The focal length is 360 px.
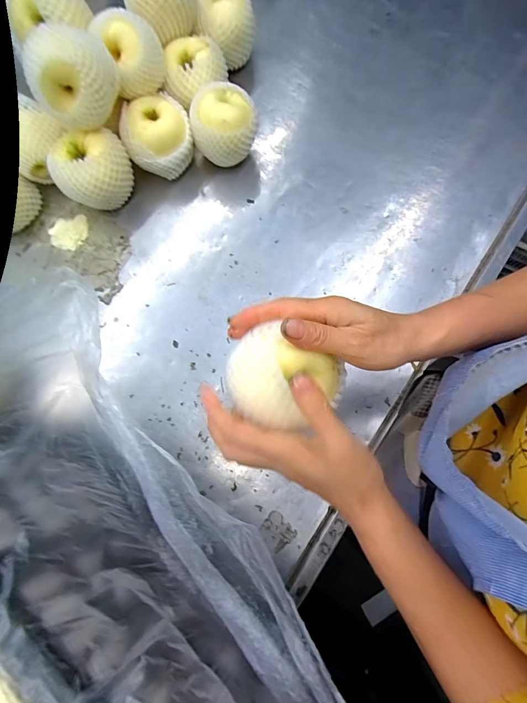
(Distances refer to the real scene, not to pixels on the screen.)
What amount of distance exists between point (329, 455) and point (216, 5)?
25.61 inches

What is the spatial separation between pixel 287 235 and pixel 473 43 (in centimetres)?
49.4

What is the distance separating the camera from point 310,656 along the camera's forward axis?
0.242 metres

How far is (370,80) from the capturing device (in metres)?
0.593

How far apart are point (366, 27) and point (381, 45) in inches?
1.60

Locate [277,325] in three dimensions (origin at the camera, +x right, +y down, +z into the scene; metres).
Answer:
(0.010, -0.019, 0.266)

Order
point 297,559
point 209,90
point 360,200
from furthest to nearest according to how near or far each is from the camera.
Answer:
1. point 360,200
2. point 209,90
3. point 297,559

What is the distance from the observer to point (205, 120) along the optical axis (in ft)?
1.539

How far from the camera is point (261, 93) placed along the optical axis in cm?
58.4

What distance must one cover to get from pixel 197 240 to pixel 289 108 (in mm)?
278

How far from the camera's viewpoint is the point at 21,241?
0.526m

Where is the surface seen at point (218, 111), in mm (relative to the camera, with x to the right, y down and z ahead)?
(-60, -318, 470)

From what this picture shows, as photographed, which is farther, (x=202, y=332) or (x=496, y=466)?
(x=202, y=332)

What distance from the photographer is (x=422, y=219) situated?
527 millimetres

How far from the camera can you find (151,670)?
180 millimetres

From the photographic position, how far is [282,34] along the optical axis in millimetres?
610

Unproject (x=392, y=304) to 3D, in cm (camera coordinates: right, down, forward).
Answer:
(18.1, -6.5, 49.8)

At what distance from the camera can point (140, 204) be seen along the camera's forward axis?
1.764 ft

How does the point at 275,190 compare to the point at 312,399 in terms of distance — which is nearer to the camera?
the point at 312,399

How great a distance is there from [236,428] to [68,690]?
155 mm

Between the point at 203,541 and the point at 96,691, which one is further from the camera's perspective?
the point at 203,541

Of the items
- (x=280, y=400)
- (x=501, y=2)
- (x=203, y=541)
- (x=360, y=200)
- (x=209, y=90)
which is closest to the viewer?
(x=280, y=400)

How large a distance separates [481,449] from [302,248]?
35.2cm
